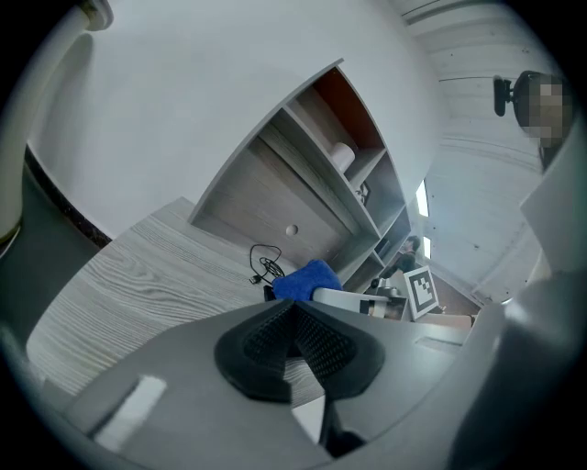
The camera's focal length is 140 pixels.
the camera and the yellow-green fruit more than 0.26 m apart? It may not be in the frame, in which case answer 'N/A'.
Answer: N/A
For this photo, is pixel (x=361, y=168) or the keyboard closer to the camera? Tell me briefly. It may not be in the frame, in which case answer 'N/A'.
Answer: N/A
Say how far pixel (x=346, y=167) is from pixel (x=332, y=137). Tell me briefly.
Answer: Measured in 3D, the distance from pixel (x=346, y=167) to pixel (x=332, y=137) is 0.152 m.
